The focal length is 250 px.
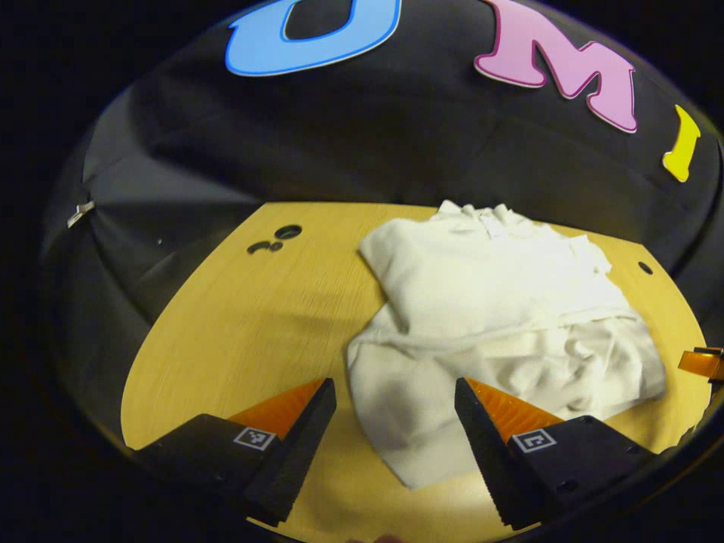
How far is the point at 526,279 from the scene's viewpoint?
29.5cm

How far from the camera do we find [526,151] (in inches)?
11.67

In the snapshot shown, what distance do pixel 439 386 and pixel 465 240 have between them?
0.250 meters

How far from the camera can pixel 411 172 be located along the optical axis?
404mm

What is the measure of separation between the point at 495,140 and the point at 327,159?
0.299 metres

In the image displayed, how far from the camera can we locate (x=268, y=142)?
14.69 inches

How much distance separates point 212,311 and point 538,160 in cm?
61.8

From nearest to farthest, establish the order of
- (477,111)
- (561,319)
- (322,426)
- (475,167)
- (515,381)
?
(322,426), (515,381), (561,319), (477,111), (475,167)

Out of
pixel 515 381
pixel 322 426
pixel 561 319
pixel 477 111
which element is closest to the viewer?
pixel 322 426

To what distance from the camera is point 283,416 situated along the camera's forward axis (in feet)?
0.295

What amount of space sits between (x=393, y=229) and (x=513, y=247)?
0.213 metres

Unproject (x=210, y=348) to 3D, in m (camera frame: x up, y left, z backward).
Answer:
(-0.113, 0.210, -0.267)

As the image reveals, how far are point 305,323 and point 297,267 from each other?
0.400ft

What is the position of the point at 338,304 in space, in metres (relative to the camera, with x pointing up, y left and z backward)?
(-0.047, 0.030, -0.305)

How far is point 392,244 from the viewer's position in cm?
32.7

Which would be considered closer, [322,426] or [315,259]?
[322,426]

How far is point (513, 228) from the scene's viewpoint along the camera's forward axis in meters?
0.395

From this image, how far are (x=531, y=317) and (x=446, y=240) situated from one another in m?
0.172

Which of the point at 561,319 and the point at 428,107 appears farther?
the point at 428,107

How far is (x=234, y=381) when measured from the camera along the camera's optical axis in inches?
8.91

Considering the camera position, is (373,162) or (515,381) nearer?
(515,381)

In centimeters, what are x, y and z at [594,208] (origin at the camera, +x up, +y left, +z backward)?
(17.0, -50.5, -33.0)

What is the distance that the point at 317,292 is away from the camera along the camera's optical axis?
0.324m
